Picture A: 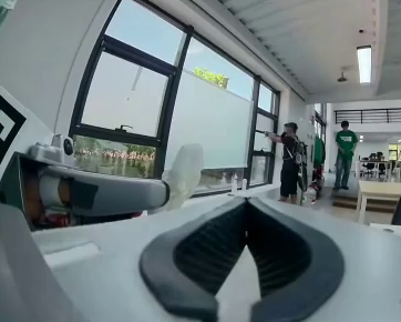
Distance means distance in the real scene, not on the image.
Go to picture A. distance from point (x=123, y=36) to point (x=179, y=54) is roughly 0.68 metres
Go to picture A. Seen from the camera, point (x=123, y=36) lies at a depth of 1.43 metres.
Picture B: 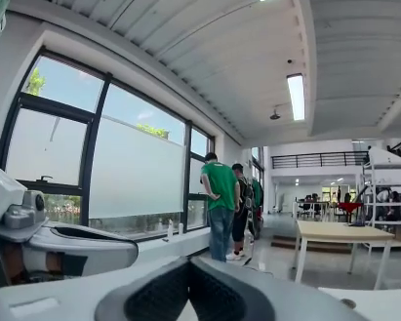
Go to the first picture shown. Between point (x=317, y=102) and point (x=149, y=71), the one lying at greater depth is point (x=317, y=102).
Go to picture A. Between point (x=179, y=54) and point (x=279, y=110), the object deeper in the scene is point (x=279, y=110).
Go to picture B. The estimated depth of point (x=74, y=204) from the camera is 1.22 metres.
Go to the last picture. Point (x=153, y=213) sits 2.06 metres from the camera.
